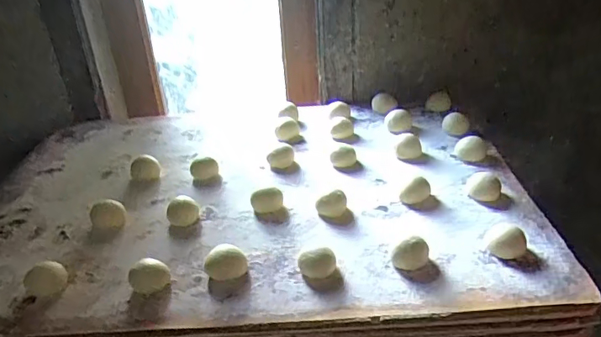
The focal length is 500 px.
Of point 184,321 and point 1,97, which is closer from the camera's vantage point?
point 184,321

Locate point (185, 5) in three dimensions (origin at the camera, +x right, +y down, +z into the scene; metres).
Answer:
(-0.209, -0.296, 0.910)

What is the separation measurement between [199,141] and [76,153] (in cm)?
17.7

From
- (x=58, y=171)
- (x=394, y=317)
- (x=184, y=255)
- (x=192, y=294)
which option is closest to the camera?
(x=394, y=317)

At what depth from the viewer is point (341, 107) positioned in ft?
2.363

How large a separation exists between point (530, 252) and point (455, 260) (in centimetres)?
6.6

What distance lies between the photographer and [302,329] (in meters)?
0.396

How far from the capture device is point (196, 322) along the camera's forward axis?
15.73 inches

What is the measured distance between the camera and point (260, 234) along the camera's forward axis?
0.499 metres

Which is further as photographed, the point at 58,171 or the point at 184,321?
the point at 58,171

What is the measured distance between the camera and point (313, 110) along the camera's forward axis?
0.785 m

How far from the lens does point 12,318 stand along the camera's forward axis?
0.427 meters

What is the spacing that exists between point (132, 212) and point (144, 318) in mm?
163

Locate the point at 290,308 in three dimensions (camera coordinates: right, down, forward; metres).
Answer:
(-0.008, 0.113, 0.404)

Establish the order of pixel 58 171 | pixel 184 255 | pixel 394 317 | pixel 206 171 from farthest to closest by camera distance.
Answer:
pixel 58 171, pixel 206 171, pixel 184 255, pixel 394 317

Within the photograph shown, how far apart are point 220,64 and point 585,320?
784 mm

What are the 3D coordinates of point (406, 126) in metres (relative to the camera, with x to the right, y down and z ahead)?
(0.143, -0.057, 0.676)

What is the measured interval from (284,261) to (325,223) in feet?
0.229

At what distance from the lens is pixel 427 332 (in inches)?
15.55

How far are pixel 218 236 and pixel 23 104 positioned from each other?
20.88 inches

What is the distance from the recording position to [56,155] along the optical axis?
0.716 meters

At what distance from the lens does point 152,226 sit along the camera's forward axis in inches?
20.77

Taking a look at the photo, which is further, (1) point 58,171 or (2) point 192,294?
(1) point 58,171
